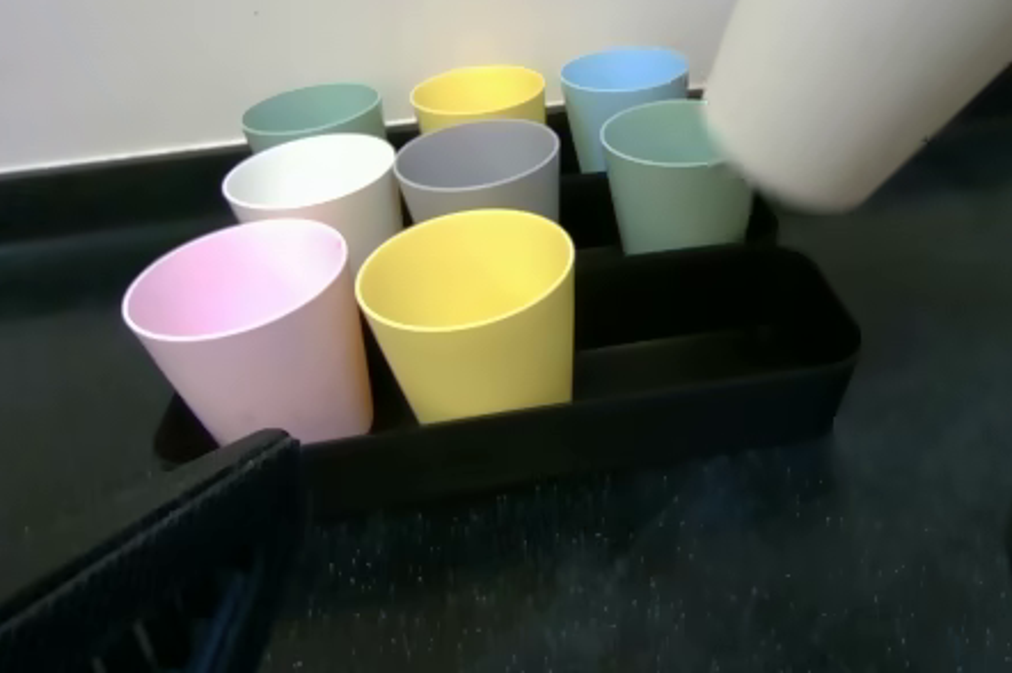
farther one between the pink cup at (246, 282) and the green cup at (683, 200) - the green cup
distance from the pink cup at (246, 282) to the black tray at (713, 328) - 20.1 cm
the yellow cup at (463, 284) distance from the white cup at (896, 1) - 18.8 cm
